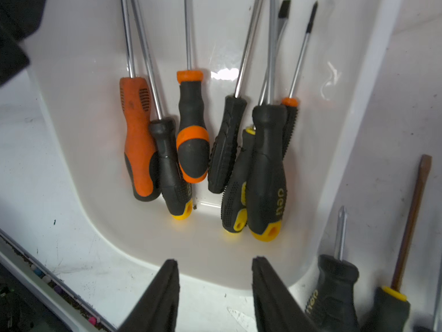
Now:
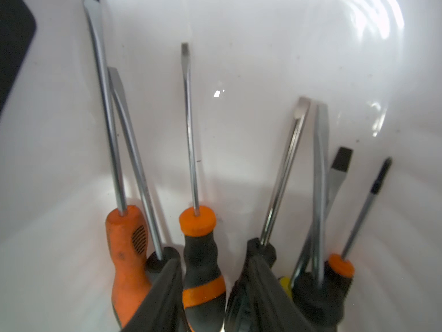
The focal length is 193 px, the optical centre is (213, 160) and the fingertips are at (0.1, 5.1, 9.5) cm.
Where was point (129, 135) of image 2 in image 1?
[138, 13]
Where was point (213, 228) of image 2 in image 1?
[200, 81]
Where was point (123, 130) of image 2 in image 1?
[133, 9]
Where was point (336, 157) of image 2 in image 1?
[281, 8]
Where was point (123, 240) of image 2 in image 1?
[132, 91]
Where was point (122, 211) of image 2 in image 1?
[131, 75]
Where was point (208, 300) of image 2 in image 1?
[195, 138]
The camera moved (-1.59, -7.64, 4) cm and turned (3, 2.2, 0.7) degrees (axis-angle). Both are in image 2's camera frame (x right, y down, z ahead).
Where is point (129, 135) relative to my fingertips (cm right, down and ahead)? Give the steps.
Same point in image 1: (138, 13)
Lens distortion: small, but non-square pixels can throw off triangulation
Estimated depth ≈ 9.9 cm
Right of the camera = (x - centre x) × depth / focal length = (129 - 213) × 9.9 / 193 = -4.3 cm
Down from the camera = (y - centre y) × depth / focal length = (135 - 160) × 9.9 / 193 = -1.3 cm
From the fingertips = (right, down, depth) - fingertips = (-4.3, -1.3, 9.9) - (0.1, 5.1, 9.5) = (-4.4, -6.4, 0.4) cm
If I closed now, would that point be between the fingertips? no
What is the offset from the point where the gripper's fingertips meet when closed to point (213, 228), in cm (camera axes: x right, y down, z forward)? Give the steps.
Same point in image 1: (200, 81)
Lens distortion: small, but non-square pixels can throw off triangulation
Estimated depth ≈ 10.2 cm
Right of the camera ≈ 0.0 cm
Down from the camera ≈ 3.3 cm
From the fingertips = (right, down, depth) - fingertips = (0.0, 3.3, 10.2) - (0.1, 5.1, 9.5) = (-0.1, -1.8, 0.7) cm
If I closed now, would that point be between the fingertips? maybe
